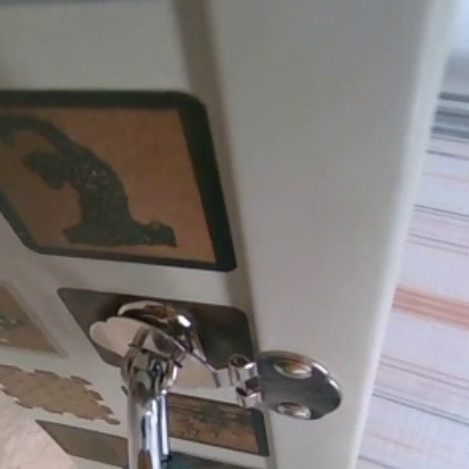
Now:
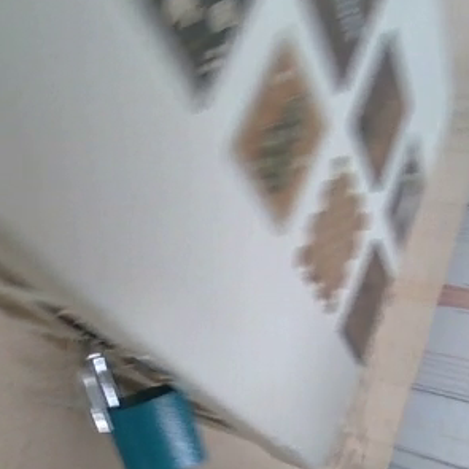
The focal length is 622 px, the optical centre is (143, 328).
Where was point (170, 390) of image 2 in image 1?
moved
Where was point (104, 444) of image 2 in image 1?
out of view
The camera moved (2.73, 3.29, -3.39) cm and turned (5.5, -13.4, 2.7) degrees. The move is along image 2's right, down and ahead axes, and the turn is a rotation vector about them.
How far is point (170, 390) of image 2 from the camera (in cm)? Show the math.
Match in image 1: it moved, so can't triangulate
Depth ~ 17.6 cm
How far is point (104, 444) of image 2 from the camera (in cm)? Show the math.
Match in image 1: out of view, so can't triangulate
Depth ~ 26.6 cm
